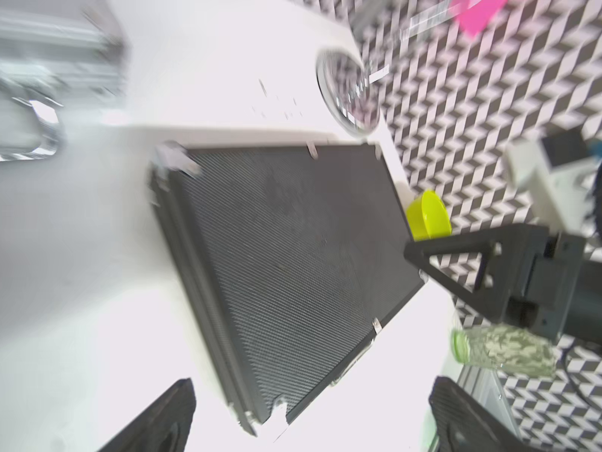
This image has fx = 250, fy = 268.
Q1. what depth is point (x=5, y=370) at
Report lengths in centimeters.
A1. 13.4

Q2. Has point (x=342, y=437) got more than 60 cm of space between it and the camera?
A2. no

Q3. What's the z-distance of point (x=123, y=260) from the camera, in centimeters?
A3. 18.5

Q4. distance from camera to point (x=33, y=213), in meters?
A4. 0.158

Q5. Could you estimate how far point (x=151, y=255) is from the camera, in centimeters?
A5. 19.7

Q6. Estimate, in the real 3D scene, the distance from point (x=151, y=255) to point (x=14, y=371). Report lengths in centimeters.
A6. 9.5

